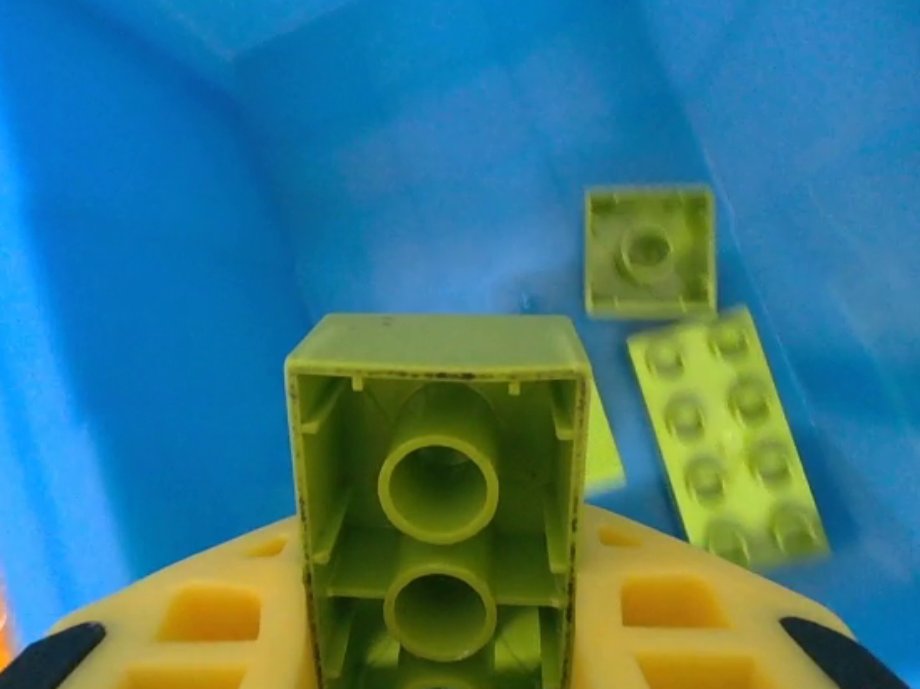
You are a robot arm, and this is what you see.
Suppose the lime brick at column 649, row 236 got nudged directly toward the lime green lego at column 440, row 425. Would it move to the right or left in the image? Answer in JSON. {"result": "left"}
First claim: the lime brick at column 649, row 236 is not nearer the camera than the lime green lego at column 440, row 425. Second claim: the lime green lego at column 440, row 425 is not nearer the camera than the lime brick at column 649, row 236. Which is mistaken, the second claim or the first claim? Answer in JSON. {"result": "the second claim"}
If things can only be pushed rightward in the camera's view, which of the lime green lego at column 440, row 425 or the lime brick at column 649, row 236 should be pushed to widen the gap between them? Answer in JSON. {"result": "the lime brick"}
